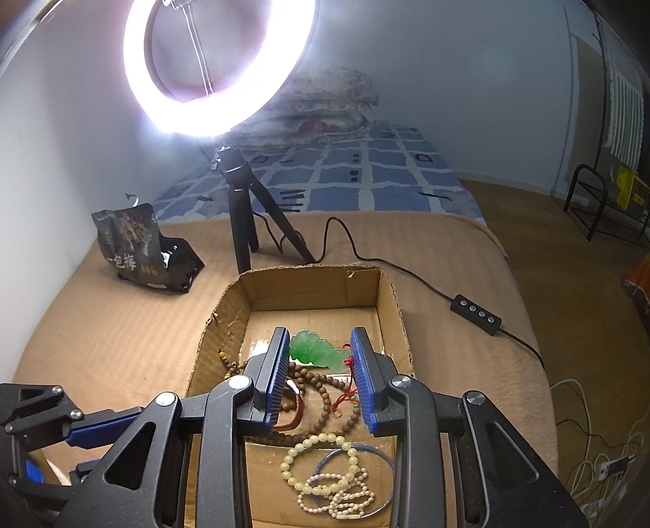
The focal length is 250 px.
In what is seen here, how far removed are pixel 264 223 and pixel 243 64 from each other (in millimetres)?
330

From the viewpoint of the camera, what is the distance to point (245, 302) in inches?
11.34

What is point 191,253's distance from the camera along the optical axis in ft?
1.17

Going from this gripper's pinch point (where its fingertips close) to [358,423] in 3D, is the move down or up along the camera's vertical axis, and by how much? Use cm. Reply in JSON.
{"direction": "down", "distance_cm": 10.1}

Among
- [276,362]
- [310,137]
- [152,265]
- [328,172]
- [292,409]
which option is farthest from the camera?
[310,137]

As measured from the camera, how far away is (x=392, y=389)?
0.07 m

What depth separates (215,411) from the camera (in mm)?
63

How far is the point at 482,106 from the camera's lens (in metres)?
0.99

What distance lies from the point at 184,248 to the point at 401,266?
0.33 m

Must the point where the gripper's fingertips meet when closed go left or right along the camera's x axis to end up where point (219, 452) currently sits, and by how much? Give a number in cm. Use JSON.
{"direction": "left", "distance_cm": 2.7}

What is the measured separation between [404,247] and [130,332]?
450 millimetres

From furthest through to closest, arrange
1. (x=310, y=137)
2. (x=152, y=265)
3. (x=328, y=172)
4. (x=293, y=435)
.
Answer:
(x=310, y=137) > (x=328, y=172) > (x=152, y=265) > (x=293, y=435)

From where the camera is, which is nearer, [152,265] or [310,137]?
[152,265]

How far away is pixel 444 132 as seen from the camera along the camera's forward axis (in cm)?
117.7

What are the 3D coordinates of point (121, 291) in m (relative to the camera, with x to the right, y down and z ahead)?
(-0.383, 0.041, 0.369)

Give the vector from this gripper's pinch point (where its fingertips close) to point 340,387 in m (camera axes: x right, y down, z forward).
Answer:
(0.018, 0.075, 0.089)

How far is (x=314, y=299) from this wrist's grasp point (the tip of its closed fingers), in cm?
16.0

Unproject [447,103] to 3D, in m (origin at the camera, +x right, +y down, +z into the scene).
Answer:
(0.727, -0.947, 1.050)

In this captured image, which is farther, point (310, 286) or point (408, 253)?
point (408, 253)

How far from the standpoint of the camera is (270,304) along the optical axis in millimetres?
297

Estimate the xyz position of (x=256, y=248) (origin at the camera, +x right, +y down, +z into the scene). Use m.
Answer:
(-0.107, -0.035, 0.409)

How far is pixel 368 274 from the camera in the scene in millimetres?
261

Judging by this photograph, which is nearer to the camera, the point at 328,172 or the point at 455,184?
the point at 455,184

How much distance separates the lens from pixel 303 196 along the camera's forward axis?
1.856 ft

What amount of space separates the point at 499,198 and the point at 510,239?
1.464 feet

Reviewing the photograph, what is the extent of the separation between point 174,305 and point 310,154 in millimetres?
712

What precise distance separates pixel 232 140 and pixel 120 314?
2.947 ft
